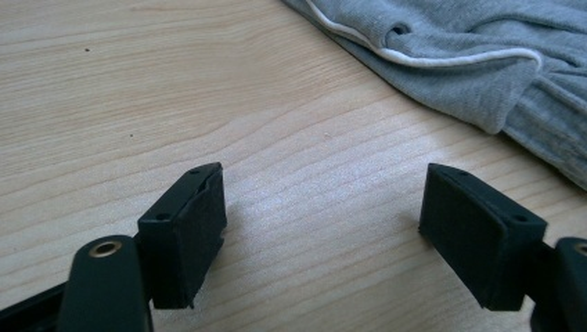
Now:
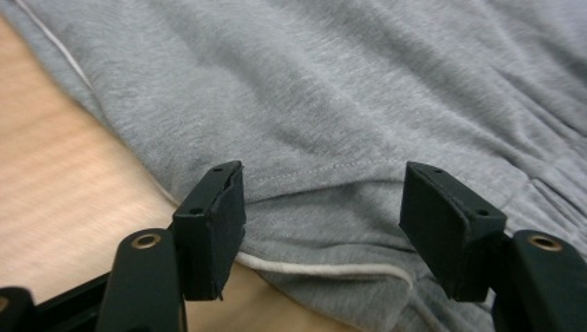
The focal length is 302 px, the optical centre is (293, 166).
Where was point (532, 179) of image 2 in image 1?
out of view
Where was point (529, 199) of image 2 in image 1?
out of view
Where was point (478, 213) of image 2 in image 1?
on the gripper
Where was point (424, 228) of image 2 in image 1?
on the gripper
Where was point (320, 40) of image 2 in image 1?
out of view
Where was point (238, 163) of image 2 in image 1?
on the gripper
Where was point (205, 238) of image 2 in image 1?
on the gripper
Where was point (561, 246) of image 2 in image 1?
on the gripper
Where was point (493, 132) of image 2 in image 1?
out of view
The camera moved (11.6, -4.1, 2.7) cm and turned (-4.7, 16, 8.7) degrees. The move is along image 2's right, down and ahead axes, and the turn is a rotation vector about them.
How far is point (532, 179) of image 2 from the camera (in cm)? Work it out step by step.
Match in image 1: out of view, so can't triangulate
Depth ≈ 14.8 cm
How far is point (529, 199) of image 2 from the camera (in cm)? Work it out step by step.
Match in image 1: out of view, so can't triangulate
Depth ≈ 13.8 cm
